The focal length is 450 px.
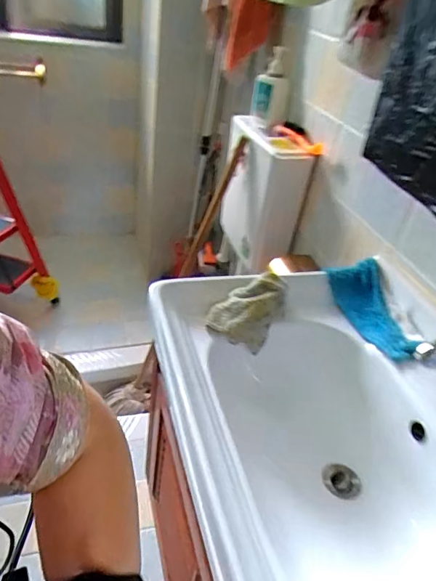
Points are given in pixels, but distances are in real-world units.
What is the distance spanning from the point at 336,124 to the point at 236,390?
633 mm

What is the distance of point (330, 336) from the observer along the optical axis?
2.570ft

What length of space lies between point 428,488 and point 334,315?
312 mm

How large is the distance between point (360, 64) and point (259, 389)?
2.204ft

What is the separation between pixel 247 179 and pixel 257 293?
60.8 centimetres

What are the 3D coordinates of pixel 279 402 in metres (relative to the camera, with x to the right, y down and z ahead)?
(0.105, 0.192, 0.772)

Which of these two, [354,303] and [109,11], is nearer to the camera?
[354,303]

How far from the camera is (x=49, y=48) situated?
1.623m

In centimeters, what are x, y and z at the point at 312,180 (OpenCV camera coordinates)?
(24.6, -28.5, 116.8)

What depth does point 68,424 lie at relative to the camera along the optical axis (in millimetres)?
286

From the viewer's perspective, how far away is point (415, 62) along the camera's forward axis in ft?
2.007

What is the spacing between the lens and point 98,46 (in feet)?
5.220

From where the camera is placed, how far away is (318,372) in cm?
76.7

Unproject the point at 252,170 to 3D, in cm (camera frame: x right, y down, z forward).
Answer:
(9.8, -34.0, 127.6)

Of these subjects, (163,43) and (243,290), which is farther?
(163,43)

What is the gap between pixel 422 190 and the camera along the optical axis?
0.619 metres

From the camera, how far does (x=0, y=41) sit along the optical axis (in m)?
1.599

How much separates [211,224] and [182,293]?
0.899 metres

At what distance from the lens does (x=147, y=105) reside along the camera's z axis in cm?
184.5

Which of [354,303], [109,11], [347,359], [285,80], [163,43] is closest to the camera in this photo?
[347,359]

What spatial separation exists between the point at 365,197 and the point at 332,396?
48.4 cm

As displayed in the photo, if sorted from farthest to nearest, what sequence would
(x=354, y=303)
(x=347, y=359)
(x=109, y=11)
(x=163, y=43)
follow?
(x=109, y=11) > (x=163, y=43) > (x=354, y=303) > (x=347, y=359)

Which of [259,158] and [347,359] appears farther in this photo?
[259,158]
